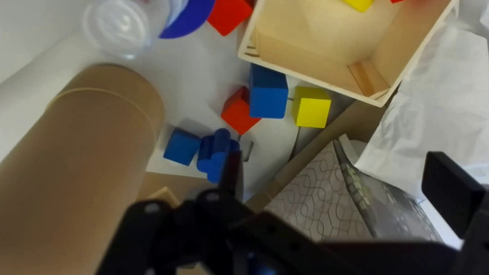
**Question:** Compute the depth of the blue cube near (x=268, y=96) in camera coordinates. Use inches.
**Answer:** Depth: 10.5 inches.

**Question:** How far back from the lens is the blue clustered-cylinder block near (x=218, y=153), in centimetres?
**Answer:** It's 33.3 centimetres away.

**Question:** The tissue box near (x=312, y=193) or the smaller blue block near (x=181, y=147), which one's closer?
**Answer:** The tissue box.

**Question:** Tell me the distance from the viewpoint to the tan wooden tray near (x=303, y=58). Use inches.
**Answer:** That's 11.5 inches.

